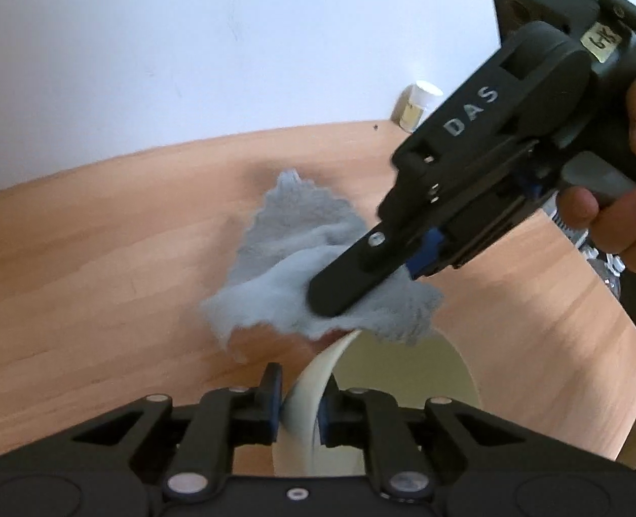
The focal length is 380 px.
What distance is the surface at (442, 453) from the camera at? Around 3.0 inches.
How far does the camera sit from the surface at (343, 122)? Around 18.3 inches.
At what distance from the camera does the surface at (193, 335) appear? Around 9.0 inches.
